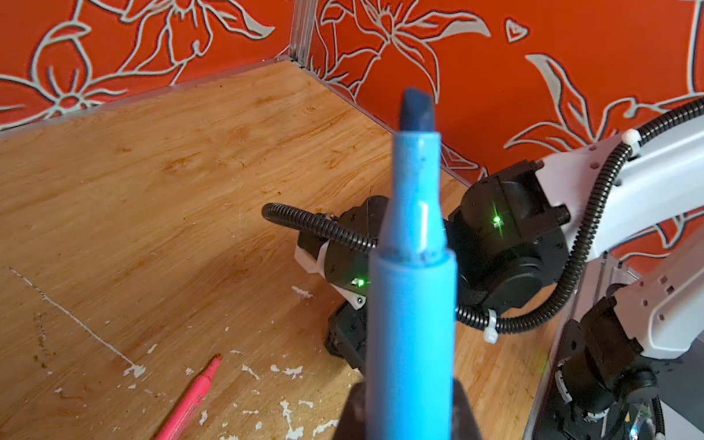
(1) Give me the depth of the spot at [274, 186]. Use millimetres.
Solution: About 604 millimetres from the camera.
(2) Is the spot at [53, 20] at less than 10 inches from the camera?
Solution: No.
